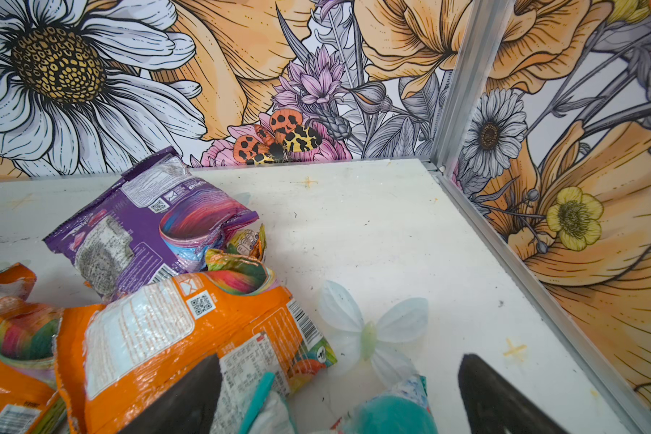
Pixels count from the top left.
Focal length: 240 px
Which direction word would mislead someone about where the purple packet at 150,225 is relative to the teal packet at 391,413, right or left?
right

Scanning this photo from bottom to top, which do you reach first, the teal packet at 391,413 or the purple packet at 150,225?
the teal packet

Treated as a south-up map, would the purple packet at 150,225 lie to the north of the teal packet at 391,413?
no

If I add a logo on one half, which half keeps it off the purple packet at 150,225, right or left?
right

